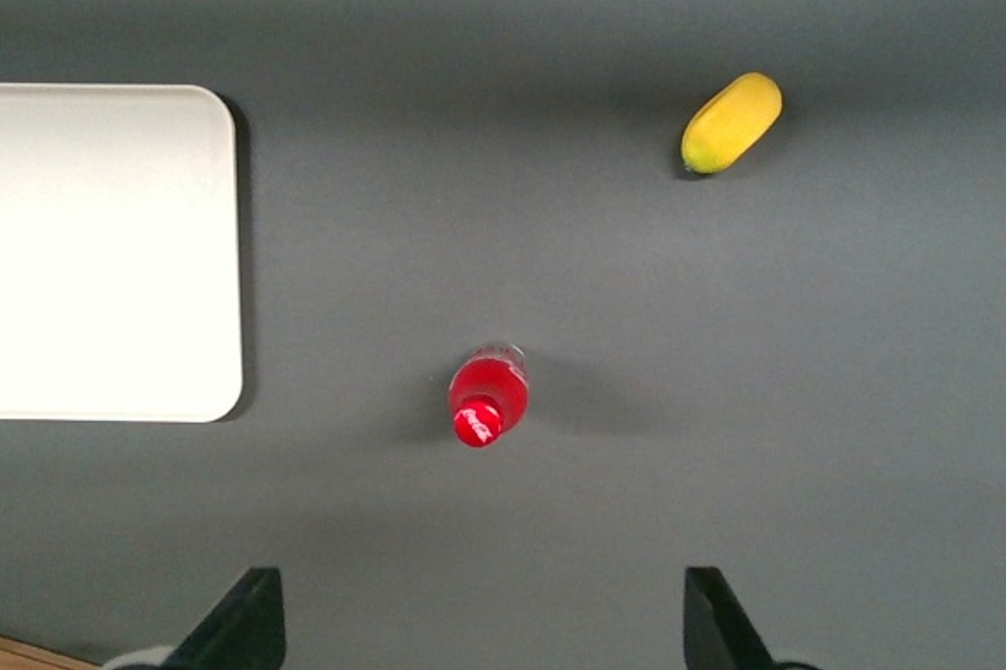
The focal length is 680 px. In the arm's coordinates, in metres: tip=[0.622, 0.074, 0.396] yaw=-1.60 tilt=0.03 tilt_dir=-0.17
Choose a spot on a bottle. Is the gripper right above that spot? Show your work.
Bottle: pixel (488, 393)
Spot straight below the gripper: (502, 402)
Gap right in the image ≈ -0.008 m
Gap up in the image ≈ 0.005 m
Image right, in the arm's axes = (cos(yaw), sin(yaw)) = (cos(-1.60), sin(-1.60)) = (-0.029, -1.000)
Image up, in the arm's axes = (-sin(yaw), cos(yaw)) = (1.000, -0.029)
Move = gap right × image right + gap up × image up = -0.008 × (-0.029, -1.000) + 0.005 × (1.000, -0.029) = (0.005, 0.008) m
Goal = tip + move = (0.622, 0.074) + (0.005, 0.008) = (0.627, 0.082) m
Length of the move = √(0.005² + 0.008²) = 0.009 m
Lined up (within 0.02 m)? 0.009 < 0.02, so yes
